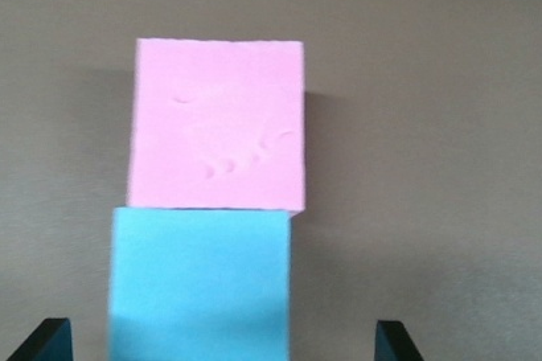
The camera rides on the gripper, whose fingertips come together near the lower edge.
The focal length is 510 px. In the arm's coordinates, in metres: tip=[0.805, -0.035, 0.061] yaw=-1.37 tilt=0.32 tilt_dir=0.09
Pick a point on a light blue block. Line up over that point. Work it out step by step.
Light blue block: at (200, 278)
Where the gripper would land: (223, 348)
Gap right in the image ≈ -0.008 m
Gap up in the image ≈ 0.022 m
Image right, in the arm's axes = (cos(yaw), sin(yaw)) = (cos(-1.37), sin(-1.37)) = (0.199, -0.980)
Image up, in the arm's axes = (-sin(yaw), cos(yaw)) = (0.980, 0.199)
Move = gap right × image right + gap up × image up = -0.008 × (0.199, -0.980) + 0.022 × (0.980, 0.199) = (0.020, 0.012) m
Goal = tip + move = (0.805, -0.035) + (0.020, 0.012) = (0.825, -0.023) m
Distance to move = √(0.020² + 0.012²) = 0.023 m
Lined up already (within 0.02 m)? 0.023 ≥ 0.02, so no
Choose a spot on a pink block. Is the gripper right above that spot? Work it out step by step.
Pink block: at (217, 143)
Where the gripper would land: (223, 348)
Gap right in the image ≈ -0.002 m
Gap up in the image ≈ 0.069 m
Image right, in the arm's axes = (cos(yaw), sin(yaw)) = (cos(-1.37), sin(-1.37)) = (0.199, -0.980)
Image up, in the arm's axes = (-sin(yaw), cos(yaw)) = (0.980, 0.199)
Move = gap right × image right + gap up × image up = -0.002 × (0.199, -0.980) + 0.069 × (0.980, 0.199) = (0.067, 0.016) m
Goal = tip + move = (0.805, -0.035) + (0.067, 0.016) = (0.872, -0.019) m
Distance to move = √(0.067² + 0.016²) = 0.069 m
Lined up (within 0.02 m)? 0.069 ≥ 0.02, so no
